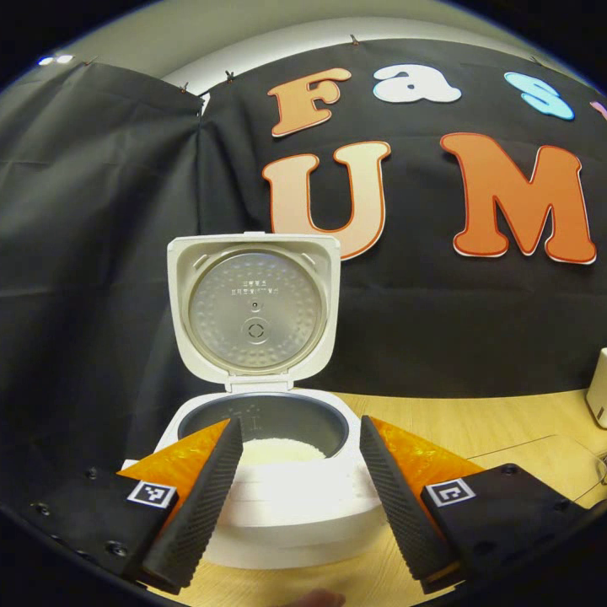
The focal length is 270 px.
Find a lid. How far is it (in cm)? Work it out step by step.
Location: (255, 279)
Edges: (171, 311), (336, 311)
Size in the image = 336 − 171 = 165 px
True size ≈ 24.1 cm
Depth = focal length × true size / size in the image = 270 × 24.1 / 165 = 39.4 cm
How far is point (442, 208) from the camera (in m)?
0.45
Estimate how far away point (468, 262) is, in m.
0.45
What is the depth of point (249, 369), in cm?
41.1
